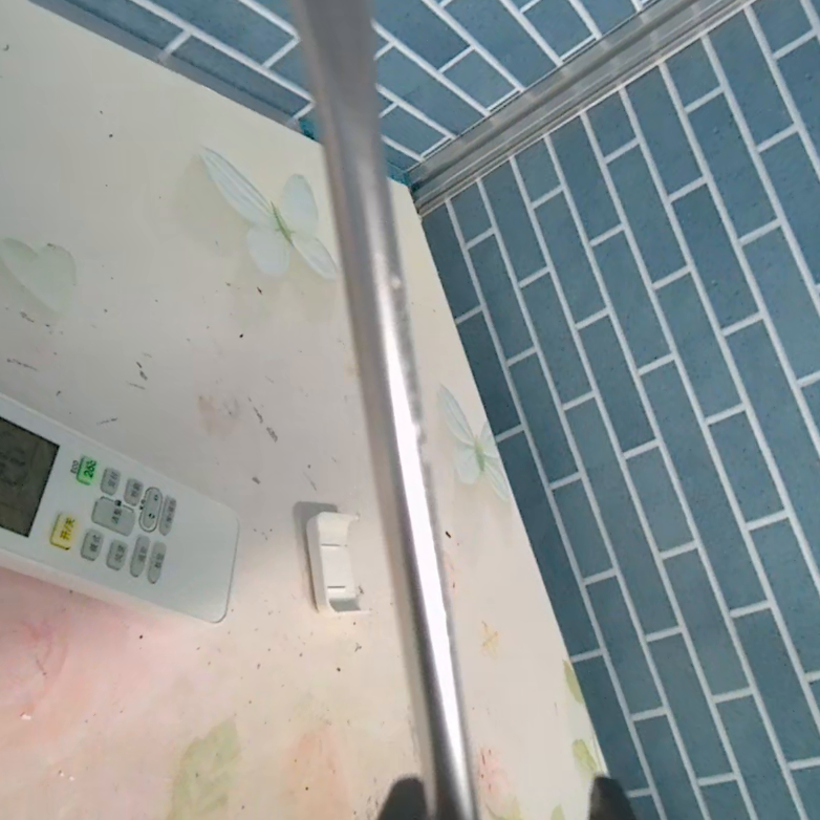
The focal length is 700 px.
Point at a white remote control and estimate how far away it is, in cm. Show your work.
Position in the image: (7, 489)
Opposite edges: (47, 579), (96, 444)
Apparent size = √((96 - 47)² + (579 - 444)²) = 144 px
Real size ≈ 5.4 cm
Distance from the camera = focal length · real size / apparent size = 700 · 5.4 / 144 = 26.3 cm
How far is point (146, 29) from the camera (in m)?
0.458
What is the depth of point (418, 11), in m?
0.526
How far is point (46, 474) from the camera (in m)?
0.272
